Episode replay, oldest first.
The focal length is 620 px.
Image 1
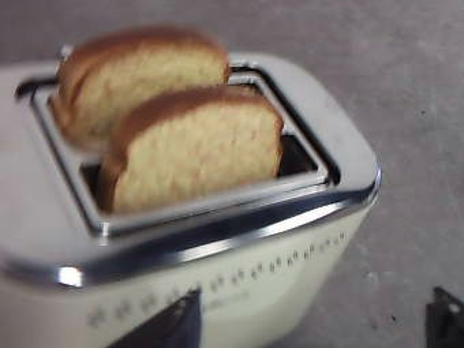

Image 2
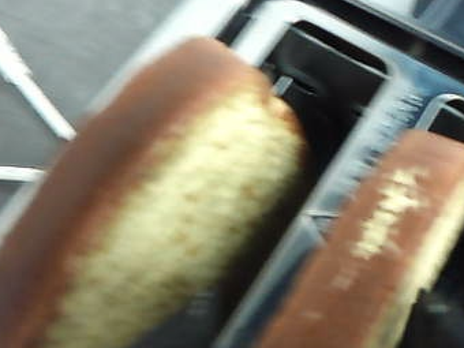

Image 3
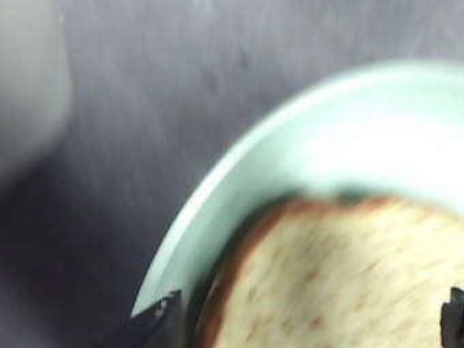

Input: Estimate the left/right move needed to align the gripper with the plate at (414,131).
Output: 37 millimetres to the right
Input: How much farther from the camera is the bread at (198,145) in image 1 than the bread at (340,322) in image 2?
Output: 223 millimetres
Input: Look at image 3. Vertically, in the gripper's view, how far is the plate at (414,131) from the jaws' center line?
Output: 9 millimetres up
